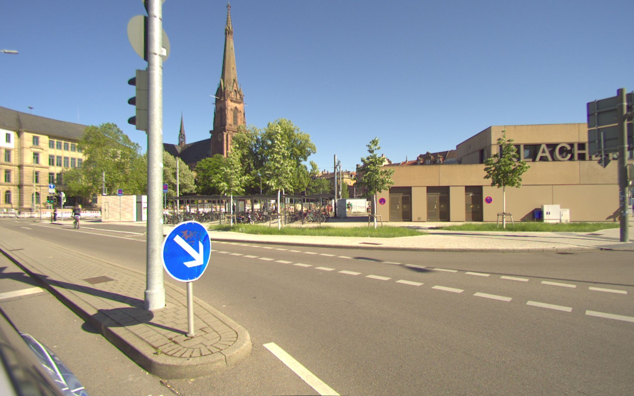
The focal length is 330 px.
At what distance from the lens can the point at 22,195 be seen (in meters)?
75.8

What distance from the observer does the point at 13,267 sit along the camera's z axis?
8300mm

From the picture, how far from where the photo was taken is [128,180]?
76555 millimetres

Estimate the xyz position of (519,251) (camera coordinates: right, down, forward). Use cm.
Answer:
(670, 172, 1062)

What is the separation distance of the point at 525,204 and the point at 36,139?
326 feet

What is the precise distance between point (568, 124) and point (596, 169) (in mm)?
3932

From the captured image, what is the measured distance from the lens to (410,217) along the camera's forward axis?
27.3 meters

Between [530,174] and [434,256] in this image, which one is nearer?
[434,256]

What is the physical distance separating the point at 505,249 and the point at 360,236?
663cm

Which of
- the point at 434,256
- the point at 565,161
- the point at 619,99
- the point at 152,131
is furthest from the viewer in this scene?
the point at 565,161

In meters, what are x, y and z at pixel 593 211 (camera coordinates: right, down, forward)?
(21.57, 1.11, 25.24)

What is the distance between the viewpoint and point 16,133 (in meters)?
76.3

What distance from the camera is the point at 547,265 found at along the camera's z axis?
7804 millimetres

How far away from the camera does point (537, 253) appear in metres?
10.3

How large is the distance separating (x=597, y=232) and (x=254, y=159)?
2556 inches

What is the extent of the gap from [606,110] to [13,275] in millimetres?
21316

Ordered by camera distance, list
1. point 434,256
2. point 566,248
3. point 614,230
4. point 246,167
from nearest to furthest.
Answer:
point 434,256, point 566,248, point 614,230, point 246,167

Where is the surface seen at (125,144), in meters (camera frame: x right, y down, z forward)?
(-44.34, -12.02, 78.21)

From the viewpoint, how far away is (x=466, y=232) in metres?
18.0

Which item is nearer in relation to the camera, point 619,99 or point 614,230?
point 619,99

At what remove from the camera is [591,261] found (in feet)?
28.5

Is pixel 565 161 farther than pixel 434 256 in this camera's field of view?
Yes

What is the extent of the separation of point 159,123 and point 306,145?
225 feet
